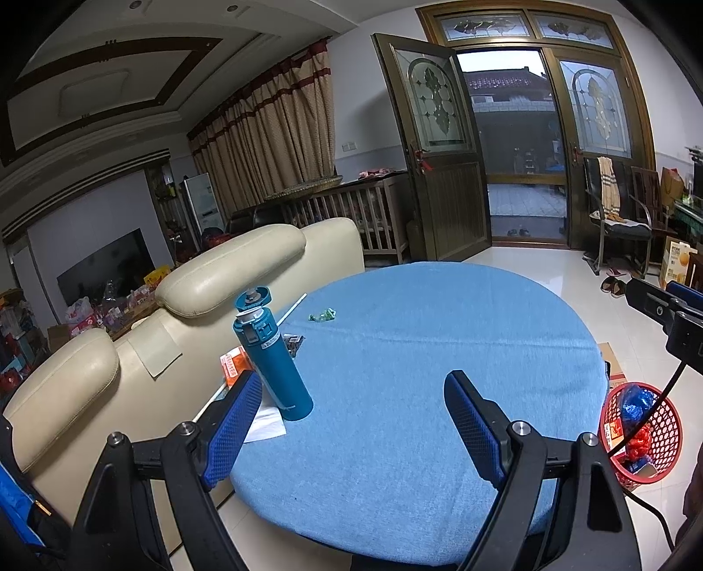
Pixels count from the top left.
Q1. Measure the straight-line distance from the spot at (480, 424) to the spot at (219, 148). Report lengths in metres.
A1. 4.45 meters

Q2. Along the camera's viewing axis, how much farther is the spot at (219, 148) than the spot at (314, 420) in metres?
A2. 2.83 meters

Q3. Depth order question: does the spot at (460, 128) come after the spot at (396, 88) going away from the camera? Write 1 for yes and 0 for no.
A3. 1

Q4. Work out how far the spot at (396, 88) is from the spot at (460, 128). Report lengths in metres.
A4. 0.73 meters

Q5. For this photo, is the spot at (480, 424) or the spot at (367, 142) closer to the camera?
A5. the spot at (480, 424)

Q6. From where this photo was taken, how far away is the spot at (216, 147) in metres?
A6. 3.27 meters

